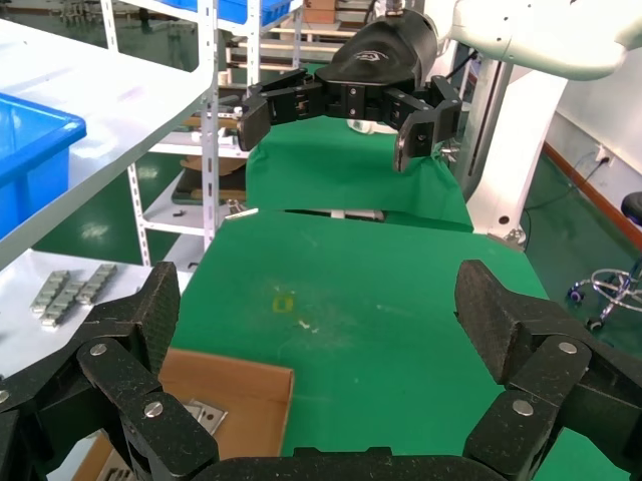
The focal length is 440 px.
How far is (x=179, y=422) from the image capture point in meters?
0.082

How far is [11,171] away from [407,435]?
476 mm

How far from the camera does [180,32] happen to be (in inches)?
186.38

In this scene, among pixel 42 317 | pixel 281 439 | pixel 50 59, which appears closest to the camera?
pixel 281 439

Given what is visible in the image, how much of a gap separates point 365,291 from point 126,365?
643mm

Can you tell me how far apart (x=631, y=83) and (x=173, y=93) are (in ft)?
10.529

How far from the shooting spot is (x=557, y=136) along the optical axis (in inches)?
140.20

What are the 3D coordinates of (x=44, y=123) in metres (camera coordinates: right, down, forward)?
(-0.237, -0.100, 0.355)

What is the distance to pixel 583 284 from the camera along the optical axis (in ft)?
7.212

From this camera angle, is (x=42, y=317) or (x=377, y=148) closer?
(x=42, y=317)

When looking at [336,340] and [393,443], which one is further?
[336,340]

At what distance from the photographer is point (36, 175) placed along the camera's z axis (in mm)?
321

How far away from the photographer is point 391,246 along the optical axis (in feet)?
2.776

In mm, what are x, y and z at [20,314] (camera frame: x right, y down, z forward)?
(-560, 138, 764)

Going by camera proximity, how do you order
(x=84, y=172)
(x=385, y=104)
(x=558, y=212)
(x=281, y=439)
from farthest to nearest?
(x=558, y=212), (x=281, y=439), (x=84, y=172), (x=385, y=104)

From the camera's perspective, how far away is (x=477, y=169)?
189.1 centimetres

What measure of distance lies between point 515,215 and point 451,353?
1527 mm

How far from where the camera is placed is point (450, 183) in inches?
53.15

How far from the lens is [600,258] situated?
2.515 m

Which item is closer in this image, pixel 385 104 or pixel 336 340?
pixel 385 104

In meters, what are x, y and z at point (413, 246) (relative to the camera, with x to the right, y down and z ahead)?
(0.175, 0.011, 0.853)

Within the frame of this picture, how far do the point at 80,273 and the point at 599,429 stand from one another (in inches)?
37.75

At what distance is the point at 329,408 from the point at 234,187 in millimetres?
1333
